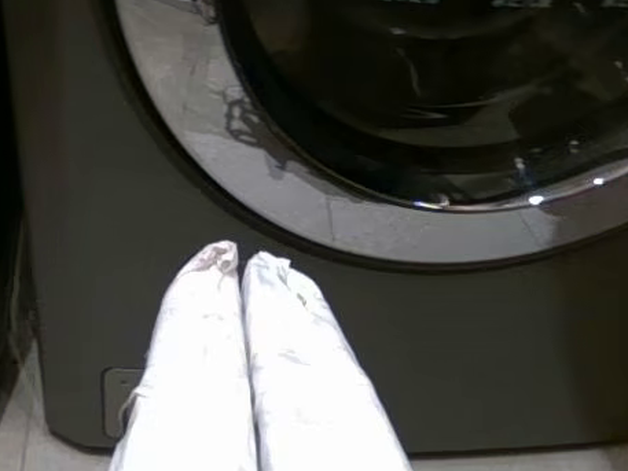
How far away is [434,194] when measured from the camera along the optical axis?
28.29 inches

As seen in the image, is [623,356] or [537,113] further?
[623,356]

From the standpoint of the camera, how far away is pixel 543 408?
0.934 metres

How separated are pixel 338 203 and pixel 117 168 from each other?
168mm

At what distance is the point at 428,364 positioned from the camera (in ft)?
2.801

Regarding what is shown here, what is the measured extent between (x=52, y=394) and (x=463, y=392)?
15.63 inches

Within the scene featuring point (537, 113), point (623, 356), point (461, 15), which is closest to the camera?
point (461, 15)

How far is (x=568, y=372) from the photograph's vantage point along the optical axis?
2.956 feet

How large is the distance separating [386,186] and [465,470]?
1.329 feet

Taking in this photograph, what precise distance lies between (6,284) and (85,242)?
0.559 feet

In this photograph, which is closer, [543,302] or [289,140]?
[289,140]

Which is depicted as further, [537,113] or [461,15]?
[537,113]

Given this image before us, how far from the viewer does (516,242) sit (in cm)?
75.5

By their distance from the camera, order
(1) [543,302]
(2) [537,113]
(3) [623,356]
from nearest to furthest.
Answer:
(2) [537,113], (1) [543,302], (3) [623,356]

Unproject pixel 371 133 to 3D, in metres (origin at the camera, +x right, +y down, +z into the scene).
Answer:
(0.038, -0.073, 0.689)

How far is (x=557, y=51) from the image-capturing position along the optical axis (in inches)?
26.33

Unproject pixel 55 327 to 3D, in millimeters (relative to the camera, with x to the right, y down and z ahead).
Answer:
(-229, 80, 776)

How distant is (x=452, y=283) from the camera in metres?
0.785

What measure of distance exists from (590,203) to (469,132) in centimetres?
11.6

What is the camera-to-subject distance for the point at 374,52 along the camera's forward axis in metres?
0.645

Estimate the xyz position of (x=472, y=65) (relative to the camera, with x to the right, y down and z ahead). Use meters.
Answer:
(0.104, -0.115, 0.665)

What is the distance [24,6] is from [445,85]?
0.295m

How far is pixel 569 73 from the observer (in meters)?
0.684
